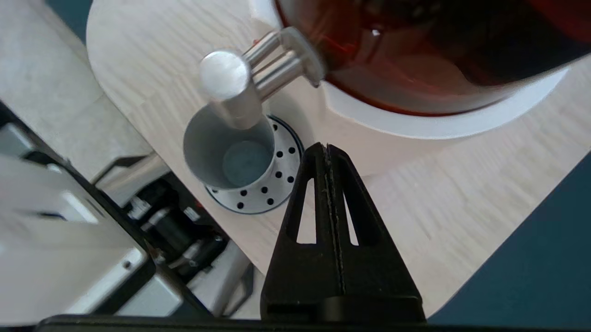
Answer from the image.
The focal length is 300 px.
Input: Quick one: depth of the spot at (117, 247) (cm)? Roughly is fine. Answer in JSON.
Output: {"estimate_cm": 39}
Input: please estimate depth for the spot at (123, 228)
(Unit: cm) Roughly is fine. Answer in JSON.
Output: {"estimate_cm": 44}
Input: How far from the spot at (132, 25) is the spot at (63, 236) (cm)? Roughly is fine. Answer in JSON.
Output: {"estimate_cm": 30}
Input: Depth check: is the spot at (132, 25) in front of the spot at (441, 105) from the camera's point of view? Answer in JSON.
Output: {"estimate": false}
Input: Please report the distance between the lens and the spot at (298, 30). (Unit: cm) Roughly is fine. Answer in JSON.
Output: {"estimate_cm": 15}
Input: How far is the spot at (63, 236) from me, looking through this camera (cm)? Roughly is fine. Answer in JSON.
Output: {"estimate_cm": 31}
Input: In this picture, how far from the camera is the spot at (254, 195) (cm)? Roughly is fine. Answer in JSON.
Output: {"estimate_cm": 34}
